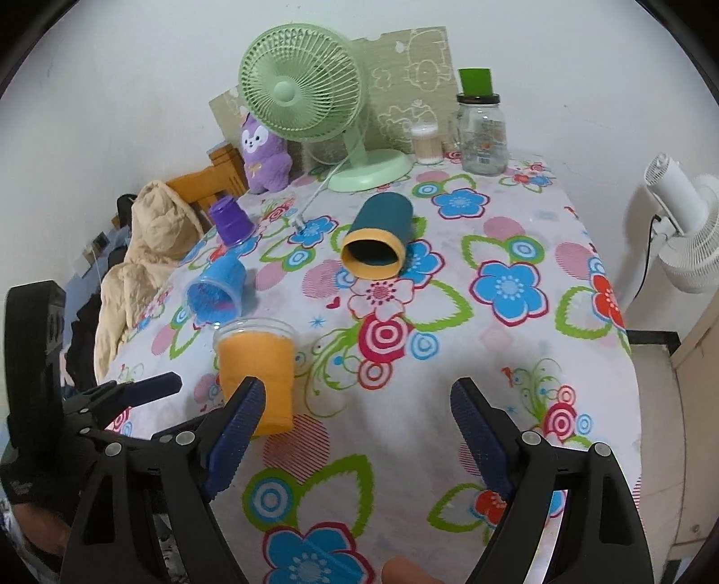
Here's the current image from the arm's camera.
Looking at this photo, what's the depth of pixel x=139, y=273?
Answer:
59 centimetres
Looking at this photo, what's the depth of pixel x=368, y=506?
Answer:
16 centimetres
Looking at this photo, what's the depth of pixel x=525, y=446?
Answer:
7 centimetres
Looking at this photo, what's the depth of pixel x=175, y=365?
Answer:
30 centimetres
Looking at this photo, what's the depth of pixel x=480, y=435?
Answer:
8 centimetres
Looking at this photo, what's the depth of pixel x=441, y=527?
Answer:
13 centimetres
